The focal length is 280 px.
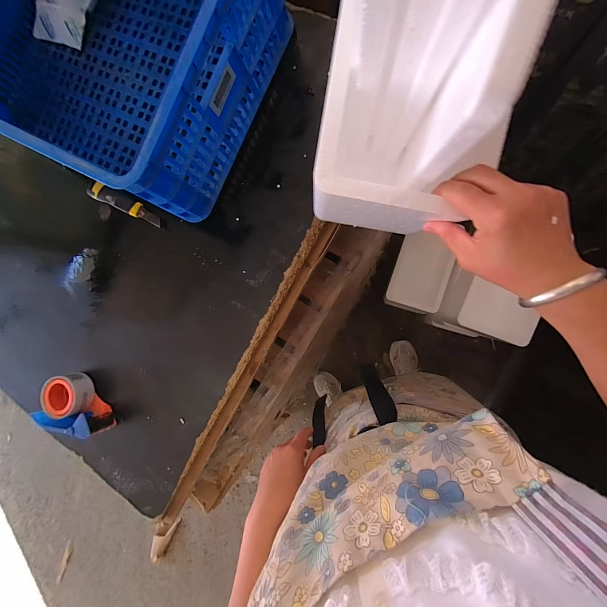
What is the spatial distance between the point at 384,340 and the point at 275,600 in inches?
43.27

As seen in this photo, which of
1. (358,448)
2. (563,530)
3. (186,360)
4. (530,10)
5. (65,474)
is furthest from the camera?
(65,474)

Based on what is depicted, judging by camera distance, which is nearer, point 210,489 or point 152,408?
point 152,408

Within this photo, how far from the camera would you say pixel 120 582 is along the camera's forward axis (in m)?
1.456

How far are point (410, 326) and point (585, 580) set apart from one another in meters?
1.107

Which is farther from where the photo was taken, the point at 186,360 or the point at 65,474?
the point at 65,474

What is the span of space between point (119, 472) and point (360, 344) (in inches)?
37.42

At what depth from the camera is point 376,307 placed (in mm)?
1245

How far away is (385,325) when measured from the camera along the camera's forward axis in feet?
4.070

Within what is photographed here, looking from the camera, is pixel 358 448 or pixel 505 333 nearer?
pixel 358 448

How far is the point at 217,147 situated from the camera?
0.487 m

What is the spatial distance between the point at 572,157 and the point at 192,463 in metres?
1.186

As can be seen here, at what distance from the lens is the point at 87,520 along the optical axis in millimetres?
1525

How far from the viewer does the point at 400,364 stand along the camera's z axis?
1.150 meters

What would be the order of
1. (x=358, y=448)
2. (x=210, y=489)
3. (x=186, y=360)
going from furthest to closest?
(x=210, y=489), (x=186, y=360), (x=358, y=448)

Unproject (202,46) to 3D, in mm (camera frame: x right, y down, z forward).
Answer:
(-133, -336, 370)

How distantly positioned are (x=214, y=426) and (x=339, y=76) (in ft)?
1.852

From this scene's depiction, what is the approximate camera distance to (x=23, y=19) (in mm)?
591

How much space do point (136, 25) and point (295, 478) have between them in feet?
2.908

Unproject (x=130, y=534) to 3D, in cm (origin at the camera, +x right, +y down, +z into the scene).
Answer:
(-89.6, 120.0, 146.8)

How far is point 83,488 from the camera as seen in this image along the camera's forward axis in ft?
5.090

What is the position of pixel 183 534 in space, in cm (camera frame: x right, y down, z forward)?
(-59.3, 114.4, 140.3)

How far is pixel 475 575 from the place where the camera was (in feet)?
0.531
